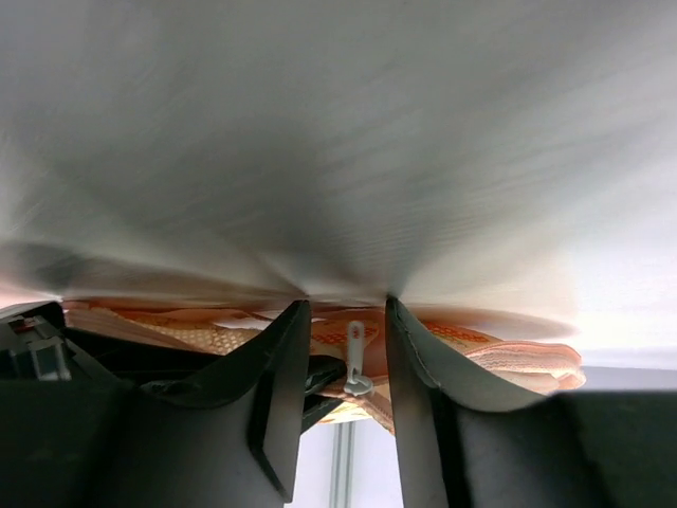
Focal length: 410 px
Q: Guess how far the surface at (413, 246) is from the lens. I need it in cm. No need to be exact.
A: 10 cm
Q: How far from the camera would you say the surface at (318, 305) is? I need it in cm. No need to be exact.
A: 17 cm
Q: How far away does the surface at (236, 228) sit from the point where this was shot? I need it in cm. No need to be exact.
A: 10 cm
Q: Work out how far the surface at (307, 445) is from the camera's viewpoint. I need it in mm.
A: 843 mm
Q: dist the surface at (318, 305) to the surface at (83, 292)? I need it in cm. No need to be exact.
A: 11 cm
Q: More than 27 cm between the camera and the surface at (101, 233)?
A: No
